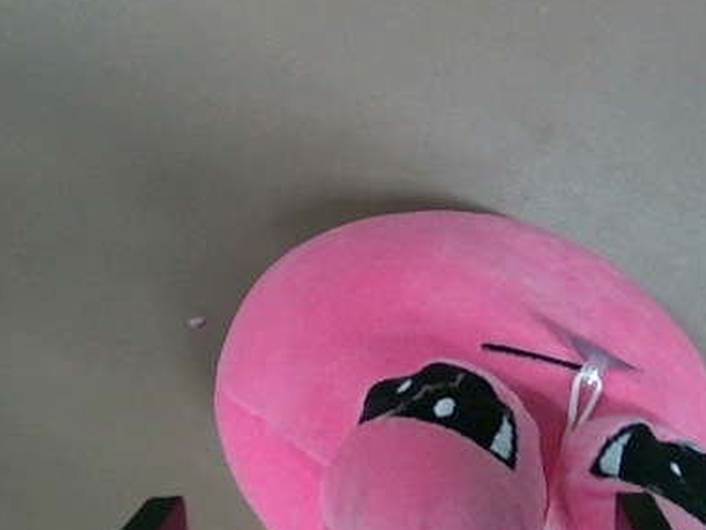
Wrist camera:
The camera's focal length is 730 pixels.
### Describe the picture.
A pink plush toy with bulging, black-and-white embroidered eyes and a clear suction cup on a white loop lies on a plain grey-brown surface, with dark gripper tips at the bottom edge.

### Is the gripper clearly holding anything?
Not clearly; one fingertip overlaps the plush

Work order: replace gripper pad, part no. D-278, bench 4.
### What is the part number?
D-278

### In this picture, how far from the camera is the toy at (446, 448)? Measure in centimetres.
Approx. 15.8 cm.

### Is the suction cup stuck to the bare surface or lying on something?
Lying on the pink plush

